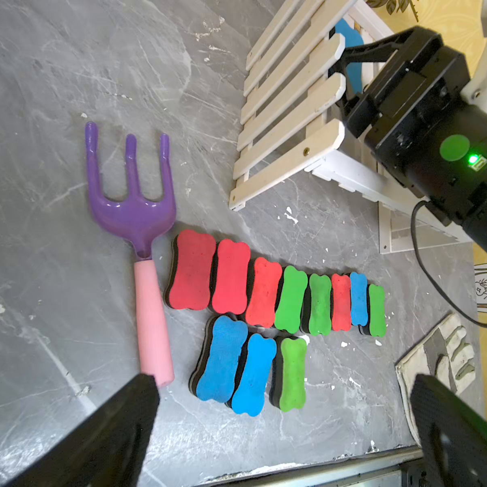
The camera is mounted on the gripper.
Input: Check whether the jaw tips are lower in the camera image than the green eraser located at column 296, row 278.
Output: Yes.
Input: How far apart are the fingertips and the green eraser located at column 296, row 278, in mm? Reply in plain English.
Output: That's about 243 mm.
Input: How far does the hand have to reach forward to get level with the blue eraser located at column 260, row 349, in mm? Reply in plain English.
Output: Estimated 149 mm.
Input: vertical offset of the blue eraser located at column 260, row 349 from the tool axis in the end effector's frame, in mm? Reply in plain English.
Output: It's 147 mm down in the gripper's frame.
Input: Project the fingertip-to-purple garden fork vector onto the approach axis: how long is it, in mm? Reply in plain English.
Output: Roughly 169 mm ahead of the tips.
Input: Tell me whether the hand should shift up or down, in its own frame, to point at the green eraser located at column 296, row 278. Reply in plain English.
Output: The gripper should go down.
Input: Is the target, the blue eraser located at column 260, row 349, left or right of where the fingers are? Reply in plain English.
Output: Going by the photo, left.
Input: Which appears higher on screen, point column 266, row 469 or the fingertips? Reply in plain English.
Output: The fingertips are higher in the photo.
